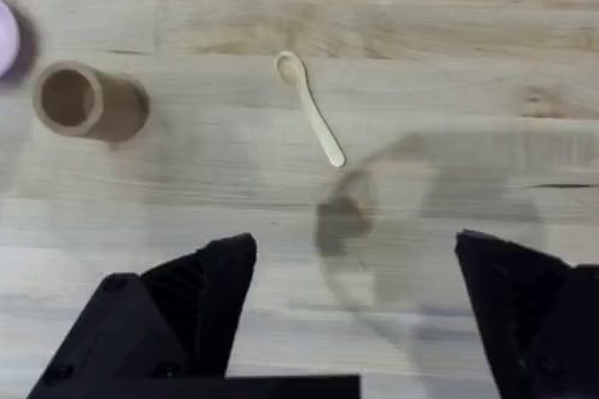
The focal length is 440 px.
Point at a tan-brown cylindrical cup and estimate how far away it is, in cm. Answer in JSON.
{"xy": [98, 103], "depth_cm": 34.2}
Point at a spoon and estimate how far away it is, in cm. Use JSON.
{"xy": [289, 65], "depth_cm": 38.7}
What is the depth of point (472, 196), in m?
0.393
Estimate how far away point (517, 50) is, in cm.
38.0
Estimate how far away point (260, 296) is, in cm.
40.8
